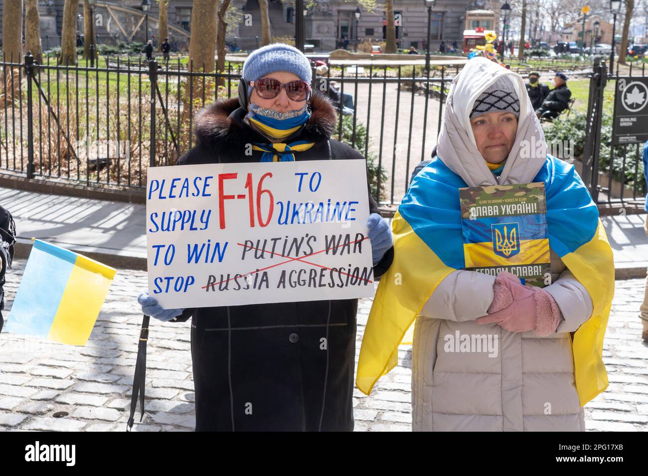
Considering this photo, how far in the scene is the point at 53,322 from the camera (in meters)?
3.12

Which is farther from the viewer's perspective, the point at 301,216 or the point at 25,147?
the point at 25,147

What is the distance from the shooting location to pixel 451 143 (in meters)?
2.69

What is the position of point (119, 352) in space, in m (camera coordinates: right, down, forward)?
(-1.47, 0.82, 5.35)

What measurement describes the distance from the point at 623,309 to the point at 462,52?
54.3m

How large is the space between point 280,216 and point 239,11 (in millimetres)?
62806

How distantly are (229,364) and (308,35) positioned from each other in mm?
65927

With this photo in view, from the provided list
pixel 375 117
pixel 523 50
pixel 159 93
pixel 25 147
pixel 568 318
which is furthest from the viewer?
pixel 523 50

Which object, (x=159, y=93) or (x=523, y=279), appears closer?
(x=523, y=279)

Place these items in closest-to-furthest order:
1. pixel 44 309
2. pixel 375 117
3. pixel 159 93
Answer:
pixel 44 309 < pixel 159 93 < pixel 375 117

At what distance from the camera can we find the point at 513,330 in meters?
2.58

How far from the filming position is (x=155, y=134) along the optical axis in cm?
1052

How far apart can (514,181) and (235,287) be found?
43.9 inches

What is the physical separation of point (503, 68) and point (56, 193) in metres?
9.13

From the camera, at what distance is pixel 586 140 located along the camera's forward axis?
9859 mm

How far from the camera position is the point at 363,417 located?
4449mm

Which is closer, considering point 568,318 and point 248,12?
point 568,318

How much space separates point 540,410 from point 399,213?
0.88 metres

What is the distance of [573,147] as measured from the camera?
12.2 m

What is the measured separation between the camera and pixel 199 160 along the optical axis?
2941mm

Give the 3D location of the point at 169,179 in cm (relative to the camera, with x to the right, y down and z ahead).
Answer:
(-60, -22, 288)

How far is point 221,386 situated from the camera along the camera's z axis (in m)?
2.85

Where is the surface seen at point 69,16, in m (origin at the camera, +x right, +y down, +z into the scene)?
(-9.83, -8.54, 28.77)
